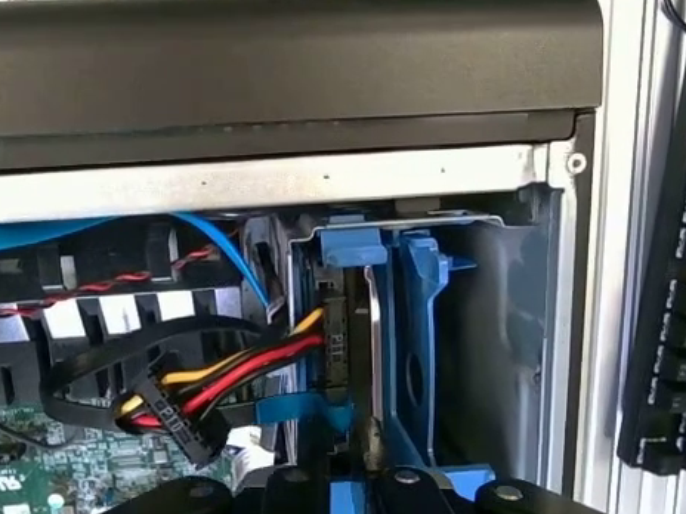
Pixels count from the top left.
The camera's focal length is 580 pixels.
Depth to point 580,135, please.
About 14.6 centimeters.
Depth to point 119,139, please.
About 12.8 centimeters.
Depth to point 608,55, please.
About 32.7 centimeters.
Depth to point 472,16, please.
About 13.7 centimeters.
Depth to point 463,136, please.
About 14.1 centimeters.
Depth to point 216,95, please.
About 12.8 centimeters.
